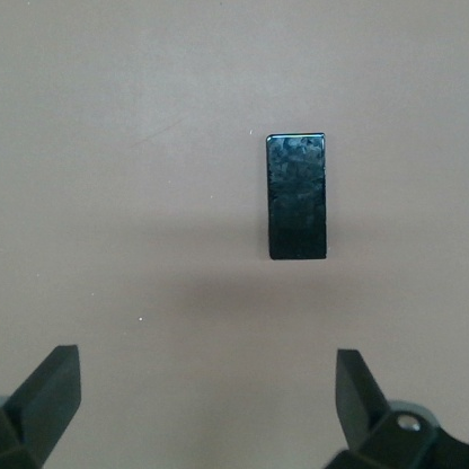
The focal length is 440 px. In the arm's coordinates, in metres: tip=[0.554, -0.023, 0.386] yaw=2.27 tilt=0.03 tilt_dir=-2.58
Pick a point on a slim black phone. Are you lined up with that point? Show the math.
Slim black phone: at (299, 194)
Spot straight below the gripper: (228, 220)
Error right in the image ≈ 0.088 m
Error up in the image ≈ 0.032 m
Image right, in the arm's axes = (cos(yaw), sin(yaw)) = (cos(2.27), sin(2.27)) = (-0.644, 0.765)
Image up, in the arm's axes = (-sin(yaw), cos(yaw)) = (-0.765, -0.644)
Move = error right × image right + error up × image up = 0.088 × (-0.644, 0.765) + 0.032 × (-0.765, -0.644) = (-0.081, 0.047) m
Goal = tip + move = (0.554, -0.023) + (-0.081, 0.047) = (0.473, 0.024) m
Length of the move = √((-0.081)² + 0.047²) = 0.094 m
Lined up (within 0.02 m)? 0.094 ≥ 0.02, so no
